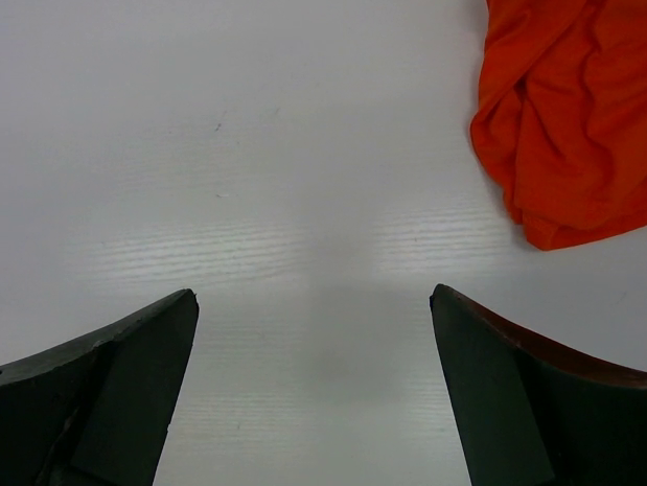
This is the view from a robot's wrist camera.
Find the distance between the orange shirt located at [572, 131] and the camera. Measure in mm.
roughly 257 mm

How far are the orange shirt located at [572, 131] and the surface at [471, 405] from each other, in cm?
roughly 22.2 cm

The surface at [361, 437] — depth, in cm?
roughly 28.4 cm

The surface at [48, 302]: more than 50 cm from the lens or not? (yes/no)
no

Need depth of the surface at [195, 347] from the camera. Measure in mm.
roughly 296 mm

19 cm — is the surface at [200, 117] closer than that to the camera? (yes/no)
no

